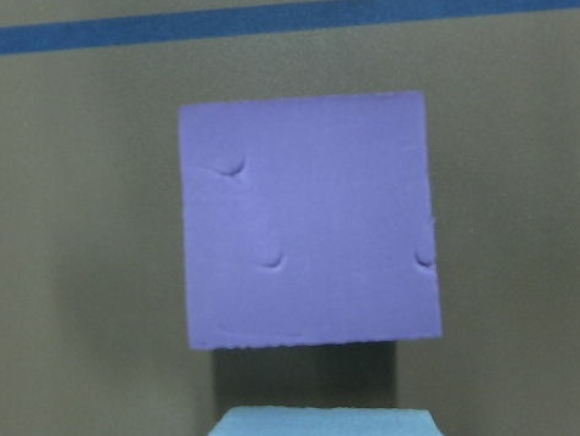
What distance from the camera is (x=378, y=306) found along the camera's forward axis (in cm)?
13.6

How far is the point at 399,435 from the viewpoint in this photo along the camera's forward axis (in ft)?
0.462

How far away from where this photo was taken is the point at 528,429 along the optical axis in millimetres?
195

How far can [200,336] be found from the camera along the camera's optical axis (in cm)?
13.6

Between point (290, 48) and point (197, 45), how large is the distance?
0.033m

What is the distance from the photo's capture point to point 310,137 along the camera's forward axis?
13.8 centimetres

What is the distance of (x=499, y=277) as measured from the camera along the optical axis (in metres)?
0.196

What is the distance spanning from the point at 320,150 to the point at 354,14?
8.5cm

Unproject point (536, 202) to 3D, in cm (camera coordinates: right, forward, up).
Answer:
(8.6, 19.7, 0.5)

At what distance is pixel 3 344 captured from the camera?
7.76 inches

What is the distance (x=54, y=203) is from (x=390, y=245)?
0.412 ft

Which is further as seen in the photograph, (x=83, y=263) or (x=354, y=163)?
(x=83, y=263)

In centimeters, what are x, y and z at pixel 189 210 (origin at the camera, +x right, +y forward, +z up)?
(-2.5, 13.7, 0.2)

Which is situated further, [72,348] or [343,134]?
[72,348]

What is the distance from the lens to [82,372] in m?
0.197

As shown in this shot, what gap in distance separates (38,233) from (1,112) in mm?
46

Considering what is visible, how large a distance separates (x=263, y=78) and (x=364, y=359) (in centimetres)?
10.5

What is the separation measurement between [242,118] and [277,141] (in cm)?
1.0

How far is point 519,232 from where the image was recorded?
0.646ft

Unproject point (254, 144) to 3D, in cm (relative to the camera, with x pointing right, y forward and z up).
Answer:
(-0.9, 13.8, 1.8)
